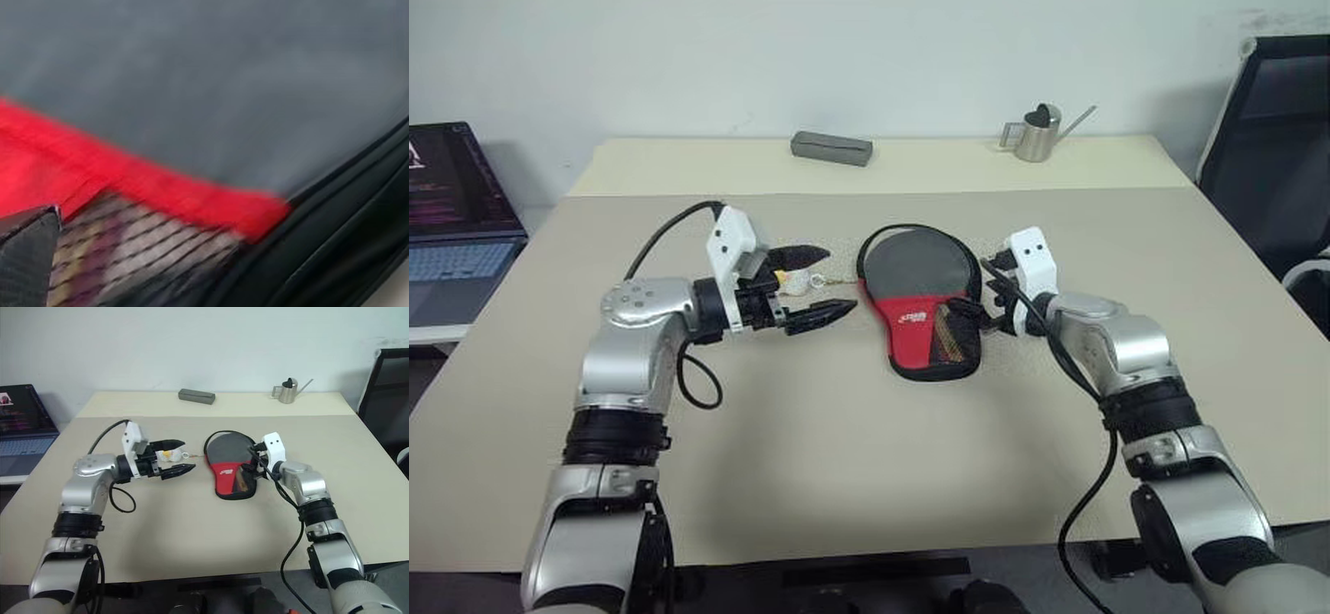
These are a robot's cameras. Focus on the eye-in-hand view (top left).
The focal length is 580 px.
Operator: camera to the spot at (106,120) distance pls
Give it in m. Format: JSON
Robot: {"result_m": 0.163}
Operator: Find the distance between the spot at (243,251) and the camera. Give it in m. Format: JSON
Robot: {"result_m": 0.130}
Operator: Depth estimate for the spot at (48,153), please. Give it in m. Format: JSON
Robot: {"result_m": 0.150}
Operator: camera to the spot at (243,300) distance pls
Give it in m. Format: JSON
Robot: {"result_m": 0.128}
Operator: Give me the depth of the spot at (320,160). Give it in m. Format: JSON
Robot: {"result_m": 0.144}
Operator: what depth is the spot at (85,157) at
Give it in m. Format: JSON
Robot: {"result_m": 0.148}
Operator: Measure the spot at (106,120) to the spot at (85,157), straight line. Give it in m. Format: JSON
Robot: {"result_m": 0.019}
